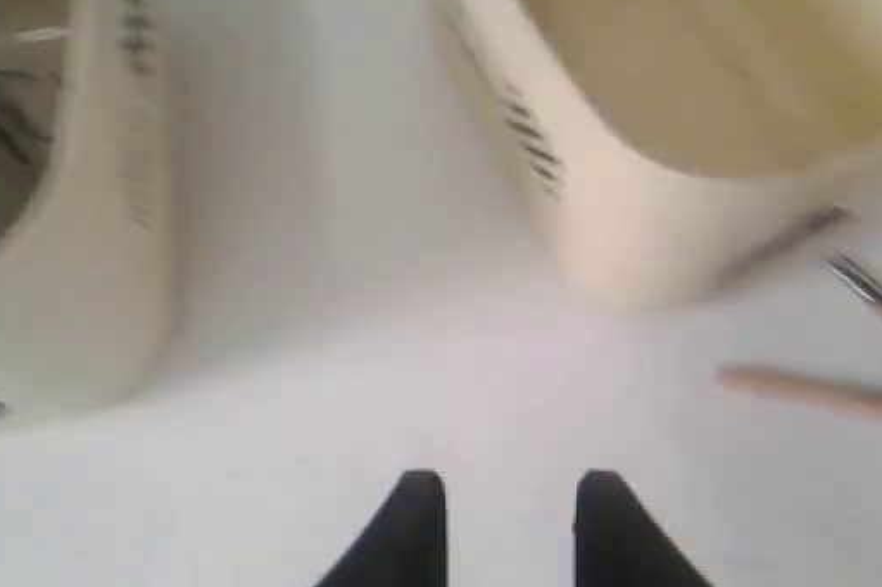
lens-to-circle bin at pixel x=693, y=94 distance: 0.446 metres
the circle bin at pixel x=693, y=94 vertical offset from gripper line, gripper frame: Up: 0.019 metres
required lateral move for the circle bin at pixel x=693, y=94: Right
